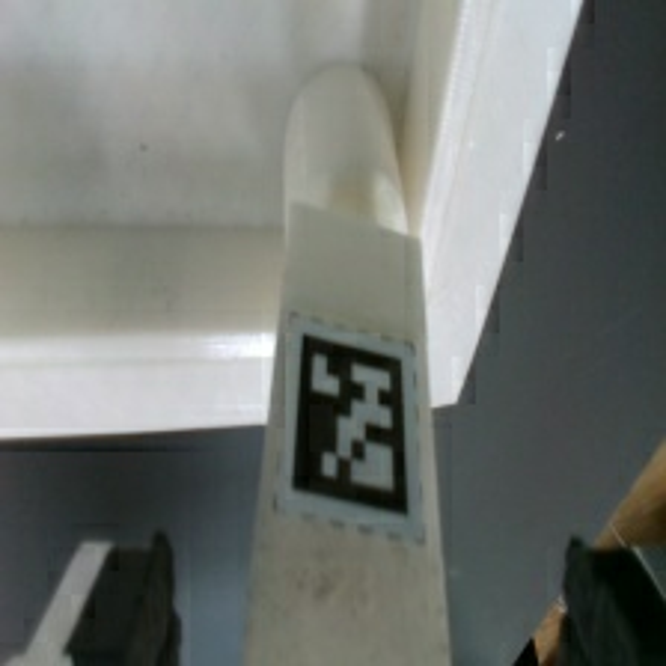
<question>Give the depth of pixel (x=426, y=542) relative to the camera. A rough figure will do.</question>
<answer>8 cm.</answer>
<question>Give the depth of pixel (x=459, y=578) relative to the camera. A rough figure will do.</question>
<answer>31 cm.</answer>
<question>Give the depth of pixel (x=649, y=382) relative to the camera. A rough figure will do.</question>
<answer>23 cm.</answer>
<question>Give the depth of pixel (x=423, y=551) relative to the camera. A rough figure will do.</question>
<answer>8 cm.</answer>
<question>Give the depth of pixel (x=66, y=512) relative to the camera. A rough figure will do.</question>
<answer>22 cm.</answer>
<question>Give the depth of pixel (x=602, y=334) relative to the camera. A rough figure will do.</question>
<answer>21 cm.</answer>
